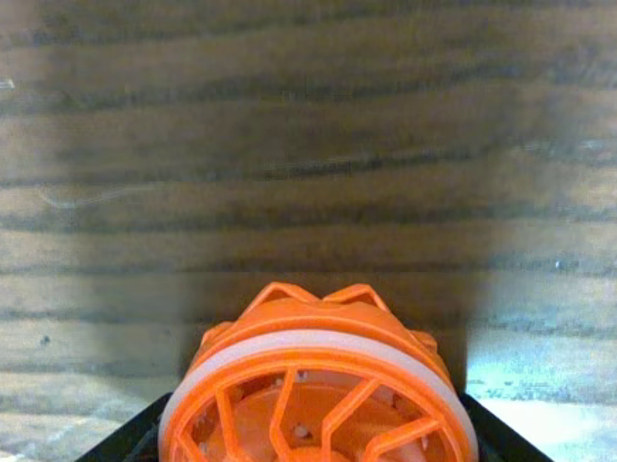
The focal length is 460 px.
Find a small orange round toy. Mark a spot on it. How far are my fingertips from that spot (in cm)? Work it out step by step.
Where the fingertips would meet: pixel (304, 418), depth ≈ 9.5 cm
Small orange round toy: pixel (317, 423), depth ≈ 6.9 cm
Forward = object depth - fingertip depth = 6.9 - 9.5 = -2.6 cm
Right of the fingertips ≈ 0.2 cm
Down from the fingertips ≈ -0.9 cm
Total distance = sqrt(forward^2 + right^2 + down^2) = sqrt((-2.6)^2 + 0.2^2 + (-0.9)^2) = 2.8 cm
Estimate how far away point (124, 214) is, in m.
0.084
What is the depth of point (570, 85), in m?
0.071
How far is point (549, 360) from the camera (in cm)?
9.0
